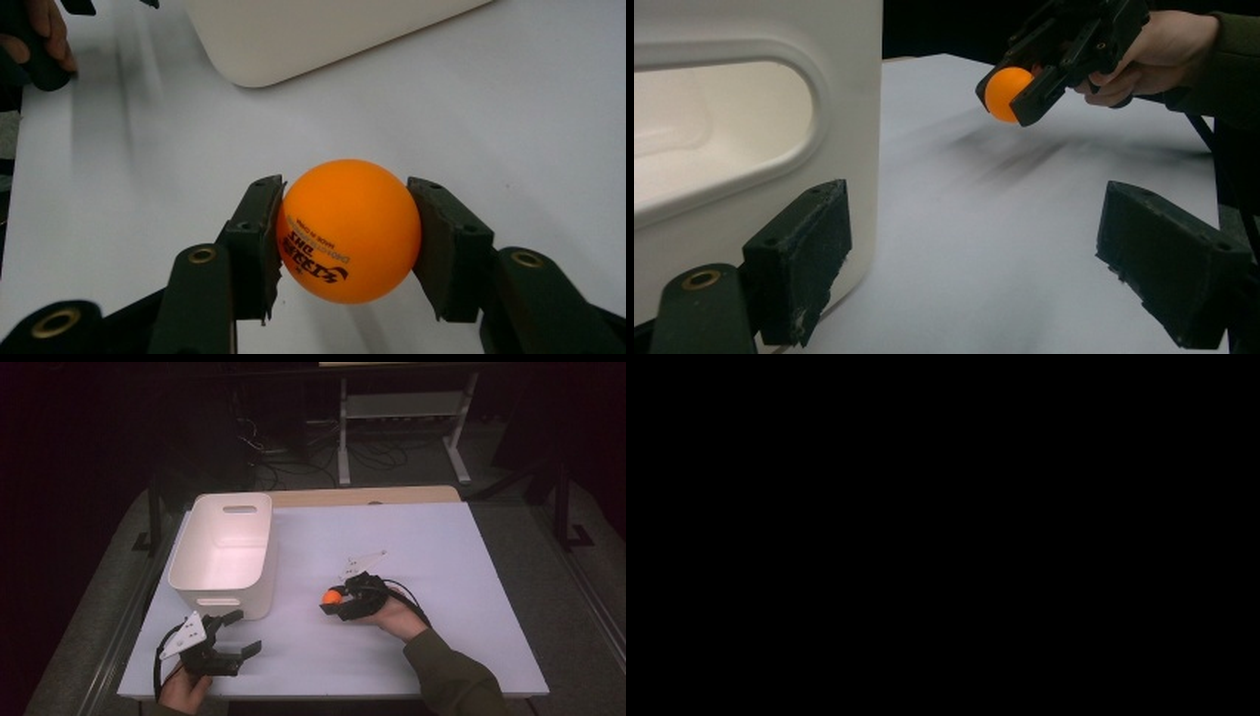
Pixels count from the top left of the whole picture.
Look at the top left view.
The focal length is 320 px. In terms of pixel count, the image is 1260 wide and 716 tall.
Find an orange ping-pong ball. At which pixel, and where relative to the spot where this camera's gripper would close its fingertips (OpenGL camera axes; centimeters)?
[348, 227], offset (-0.1, -0.6, 3.6)

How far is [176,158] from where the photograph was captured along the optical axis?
0.20 meters

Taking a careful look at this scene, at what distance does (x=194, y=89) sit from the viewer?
0.775ft

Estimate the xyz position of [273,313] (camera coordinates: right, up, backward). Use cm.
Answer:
(-1.7, -6.2, -14.5)

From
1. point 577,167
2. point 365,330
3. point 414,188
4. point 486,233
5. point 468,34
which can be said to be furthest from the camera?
point 468,34

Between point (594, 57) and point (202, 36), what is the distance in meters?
0.25

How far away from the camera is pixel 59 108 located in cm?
24.3

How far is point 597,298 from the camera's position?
5.20 inches

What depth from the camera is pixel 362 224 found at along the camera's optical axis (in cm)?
7.6

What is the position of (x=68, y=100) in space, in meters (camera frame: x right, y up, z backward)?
(-0.189, 0.059, -0.247)

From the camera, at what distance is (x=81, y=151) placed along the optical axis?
216 millimetres

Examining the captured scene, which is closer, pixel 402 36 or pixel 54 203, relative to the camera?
pixel 54 203

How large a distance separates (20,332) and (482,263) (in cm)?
8.7

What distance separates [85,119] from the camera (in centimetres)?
23.4

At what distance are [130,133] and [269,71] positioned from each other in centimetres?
10.5

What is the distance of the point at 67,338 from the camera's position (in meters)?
0.05

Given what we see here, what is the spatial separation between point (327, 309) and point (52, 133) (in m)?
0.23

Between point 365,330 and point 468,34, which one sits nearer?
point 365,330
